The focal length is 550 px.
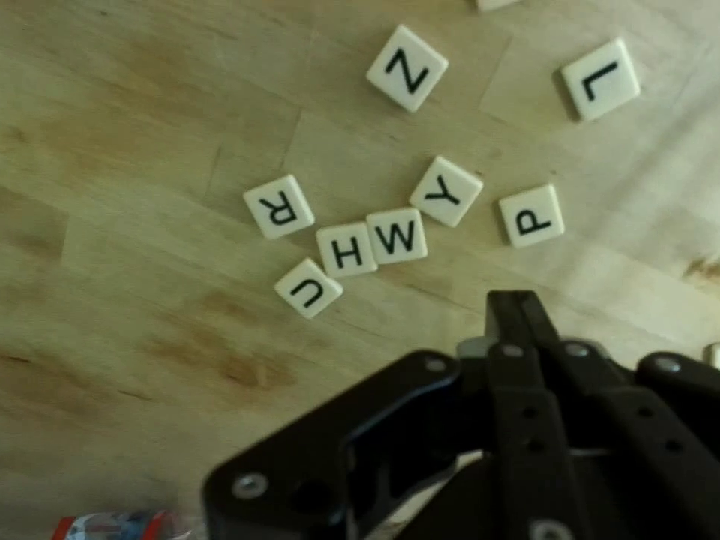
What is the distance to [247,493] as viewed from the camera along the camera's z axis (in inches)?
3.36

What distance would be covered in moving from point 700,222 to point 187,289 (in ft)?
0.618

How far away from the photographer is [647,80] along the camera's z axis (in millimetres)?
164

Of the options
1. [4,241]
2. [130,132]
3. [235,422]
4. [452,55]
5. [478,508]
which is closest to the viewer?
[478,508]

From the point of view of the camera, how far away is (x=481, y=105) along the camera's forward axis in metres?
0.174

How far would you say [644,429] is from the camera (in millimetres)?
88

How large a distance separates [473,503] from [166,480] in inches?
8.65

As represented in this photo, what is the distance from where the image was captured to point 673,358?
114mm

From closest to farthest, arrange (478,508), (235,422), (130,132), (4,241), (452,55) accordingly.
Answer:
1. (478,508)
2. (452,55)
3. (130,132)
4. (4,241)
5. (235,422)

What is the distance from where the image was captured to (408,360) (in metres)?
0.120

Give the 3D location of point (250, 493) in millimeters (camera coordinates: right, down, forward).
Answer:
(-17, 34, 85)

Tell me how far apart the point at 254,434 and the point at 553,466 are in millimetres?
188

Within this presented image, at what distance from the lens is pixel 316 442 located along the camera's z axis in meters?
0.096

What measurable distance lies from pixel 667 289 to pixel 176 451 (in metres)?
0.218

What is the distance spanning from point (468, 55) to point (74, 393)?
0.687ft

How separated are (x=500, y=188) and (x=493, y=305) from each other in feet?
0.167

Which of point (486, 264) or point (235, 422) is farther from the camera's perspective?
point (235, 422)

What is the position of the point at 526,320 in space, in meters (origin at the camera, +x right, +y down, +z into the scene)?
(0.044, 0.013, 0.141)

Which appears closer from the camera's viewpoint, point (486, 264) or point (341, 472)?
point (341, 472)

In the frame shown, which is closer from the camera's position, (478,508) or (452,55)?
(478,508)

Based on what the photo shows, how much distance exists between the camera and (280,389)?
23.4 centimetres

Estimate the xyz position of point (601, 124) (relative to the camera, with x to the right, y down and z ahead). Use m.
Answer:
(0.078, -0.047, 0.172)

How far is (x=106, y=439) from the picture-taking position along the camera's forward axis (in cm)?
25.6
